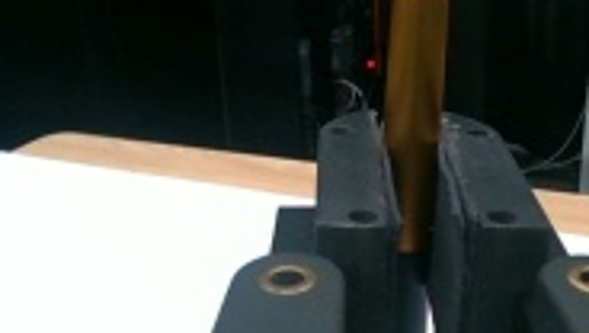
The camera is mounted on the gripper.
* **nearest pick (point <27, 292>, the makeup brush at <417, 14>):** The makeup brush at <417, 14>
